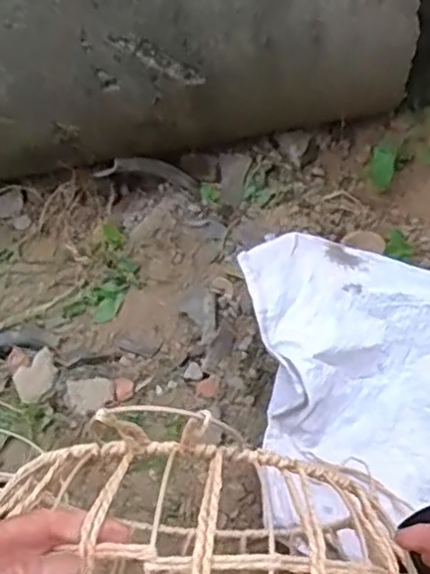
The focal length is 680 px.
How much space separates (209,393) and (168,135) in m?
0.501

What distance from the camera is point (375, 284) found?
3.103 ft

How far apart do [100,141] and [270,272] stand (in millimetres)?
438

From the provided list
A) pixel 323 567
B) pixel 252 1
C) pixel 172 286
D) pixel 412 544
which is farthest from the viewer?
pixel 172 286

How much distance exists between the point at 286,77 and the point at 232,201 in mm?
256

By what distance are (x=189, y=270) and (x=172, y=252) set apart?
5.4cm

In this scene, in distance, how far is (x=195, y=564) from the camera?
31.5 centimetres

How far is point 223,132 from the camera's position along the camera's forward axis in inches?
52.03

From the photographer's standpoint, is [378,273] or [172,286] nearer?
[378,273]

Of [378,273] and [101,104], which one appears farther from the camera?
[101,104]

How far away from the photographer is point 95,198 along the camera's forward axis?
1324mm

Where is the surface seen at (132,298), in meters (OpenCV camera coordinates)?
(-0.143, 0.027, 1.219)

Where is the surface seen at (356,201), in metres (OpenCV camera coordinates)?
(0.270, -0.155, 1.304)

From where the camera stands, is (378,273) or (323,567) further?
(378,273)

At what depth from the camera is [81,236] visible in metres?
1.309

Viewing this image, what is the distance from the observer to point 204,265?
4.106 ft

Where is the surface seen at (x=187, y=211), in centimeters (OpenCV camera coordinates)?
(-4.9, -13.7, 133.9)

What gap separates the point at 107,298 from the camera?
1.221 metres

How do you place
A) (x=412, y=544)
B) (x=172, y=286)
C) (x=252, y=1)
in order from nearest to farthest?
(x=412, y=544), (x=252, y=1), (x=172, y=286)

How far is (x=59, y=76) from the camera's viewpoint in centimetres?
110.5

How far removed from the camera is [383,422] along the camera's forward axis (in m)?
0.924

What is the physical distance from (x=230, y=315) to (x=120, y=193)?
0.383 metres

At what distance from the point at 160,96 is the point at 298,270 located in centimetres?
39.2
